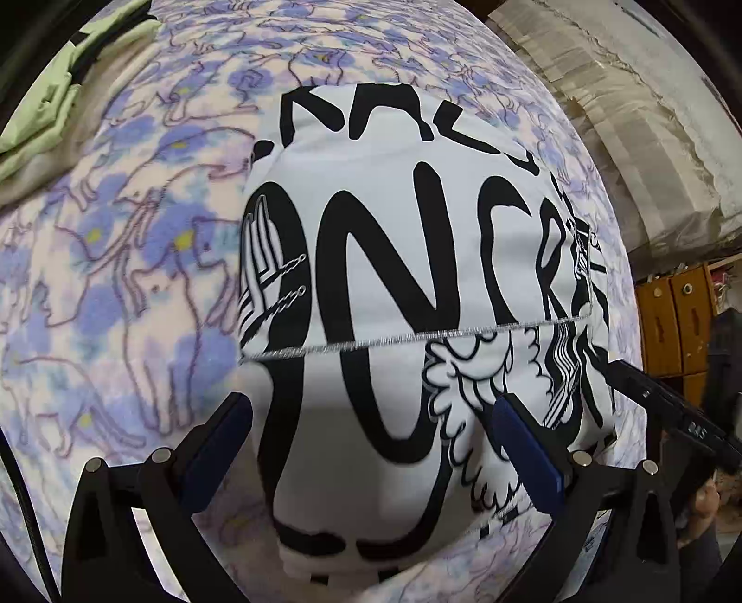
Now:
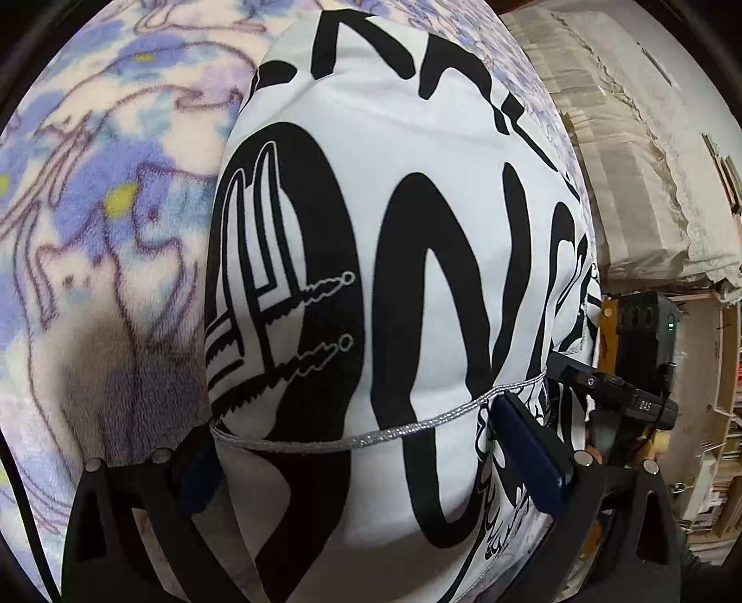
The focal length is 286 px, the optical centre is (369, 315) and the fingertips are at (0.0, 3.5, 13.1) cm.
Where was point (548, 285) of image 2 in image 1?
[482, 243]
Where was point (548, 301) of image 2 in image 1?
[488, 256]
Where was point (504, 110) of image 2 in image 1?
[436, 120]
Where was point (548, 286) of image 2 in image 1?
[482, 244]
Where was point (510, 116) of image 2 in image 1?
[441, 123]
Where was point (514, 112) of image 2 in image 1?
[450, 117]
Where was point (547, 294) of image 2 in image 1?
[483, 250]
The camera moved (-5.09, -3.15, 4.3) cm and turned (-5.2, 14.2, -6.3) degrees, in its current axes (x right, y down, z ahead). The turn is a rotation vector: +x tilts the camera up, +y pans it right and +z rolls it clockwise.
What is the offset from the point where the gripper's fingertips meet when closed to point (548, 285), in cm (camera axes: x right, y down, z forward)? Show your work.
In image 1: (482, 243)
Lens distortion: too large to triangulate
Estimated depth ≈ 11.8 cm
Right of the camera ≈ 8.7 cm
Down from the camera ≈ -1.5 cm
Offset = (right, down, depth) − fingertips = (8.7, -1.5, 11.8) − (0.0, 3.5, 13.1) = (8.7, -5.0, -1.3) cm
Between the fingers? no
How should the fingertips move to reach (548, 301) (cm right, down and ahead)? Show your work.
In image 1: (488, 256)
Lens distortion: too large to triangulate
Estimated depth ≈ 12.3 cm
Right of the camera ≈ 9.0 cm
Down from the camera ≈ -0.7 cm
Offset = (right, down, depth) − fingertips = (9.0, -0.7, 12.3) − (0.0, 3.5, 13.1) = (9.0, -4.2, -0.8) cm
Between the fingers? no
